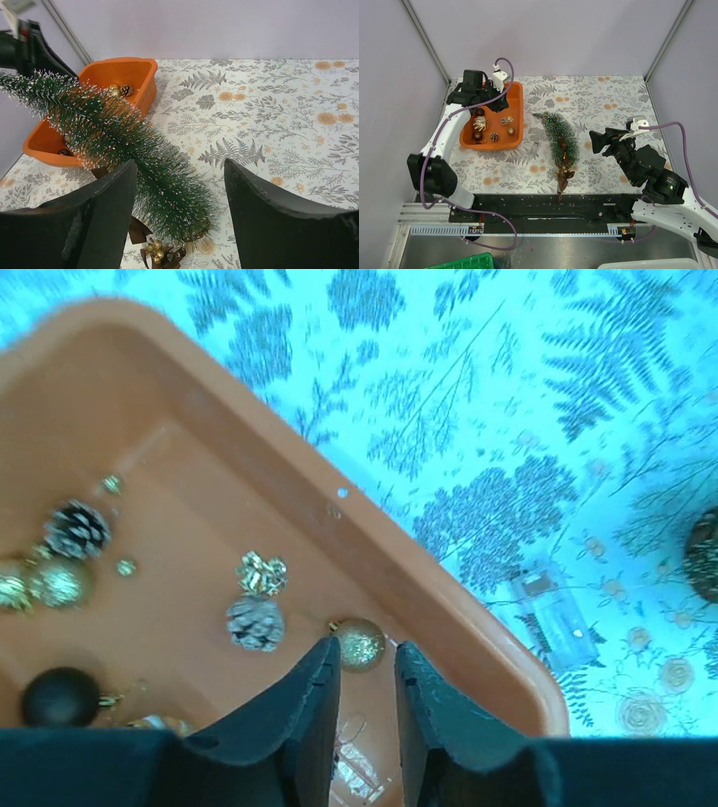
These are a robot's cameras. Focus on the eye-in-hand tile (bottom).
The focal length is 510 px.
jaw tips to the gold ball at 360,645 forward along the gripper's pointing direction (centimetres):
12
